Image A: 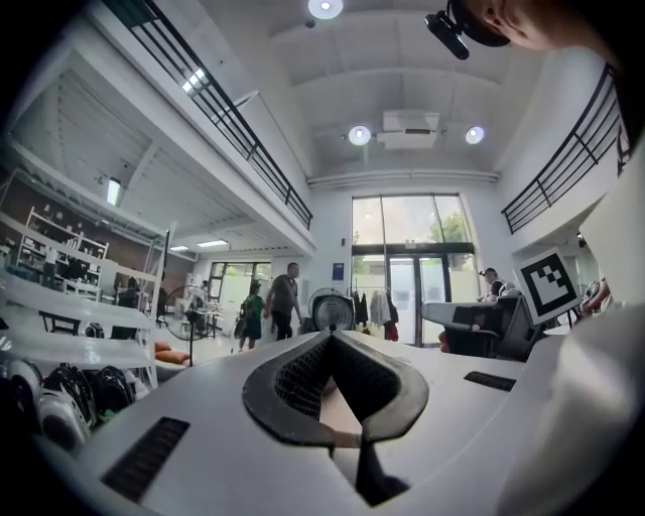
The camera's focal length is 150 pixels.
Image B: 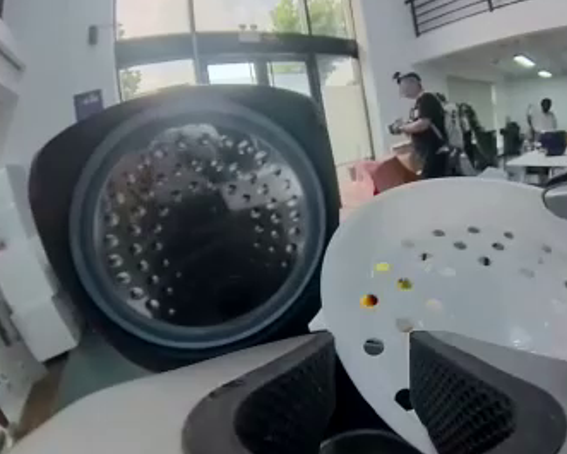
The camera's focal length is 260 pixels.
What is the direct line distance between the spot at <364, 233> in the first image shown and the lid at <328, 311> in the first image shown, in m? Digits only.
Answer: 3.73
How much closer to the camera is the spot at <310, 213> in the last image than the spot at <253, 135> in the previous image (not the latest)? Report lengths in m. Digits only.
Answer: 1.75
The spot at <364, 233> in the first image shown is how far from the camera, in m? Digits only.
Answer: 4.32
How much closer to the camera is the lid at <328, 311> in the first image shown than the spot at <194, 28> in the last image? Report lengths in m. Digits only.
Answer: 1.83
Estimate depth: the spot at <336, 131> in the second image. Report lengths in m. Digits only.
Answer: 3.98
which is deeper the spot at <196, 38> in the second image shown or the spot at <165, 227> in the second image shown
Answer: spot at <196, 38> in the second image shown
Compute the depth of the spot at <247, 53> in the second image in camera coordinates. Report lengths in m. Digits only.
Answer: 3.13
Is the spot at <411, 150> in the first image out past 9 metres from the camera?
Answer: nope
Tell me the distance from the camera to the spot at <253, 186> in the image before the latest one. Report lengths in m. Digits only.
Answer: 1.96
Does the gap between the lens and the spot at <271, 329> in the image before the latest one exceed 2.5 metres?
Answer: yep
